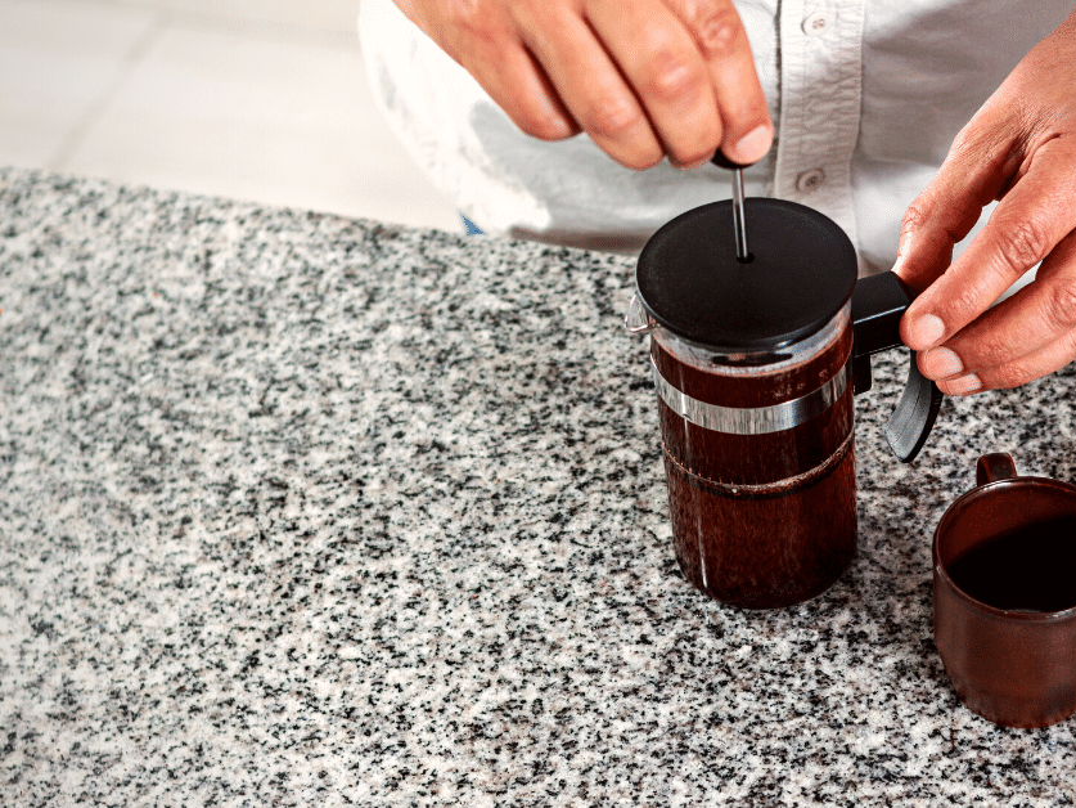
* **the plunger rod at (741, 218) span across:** 0.4 cm.
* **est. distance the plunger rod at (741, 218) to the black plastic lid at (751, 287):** 3.0 cm.
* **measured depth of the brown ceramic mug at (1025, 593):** 98.1 cm.
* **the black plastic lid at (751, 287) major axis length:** 9.5 cm.
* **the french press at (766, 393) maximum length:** 18.1 cm.
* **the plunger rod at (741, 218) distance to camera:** 89.9 cm.
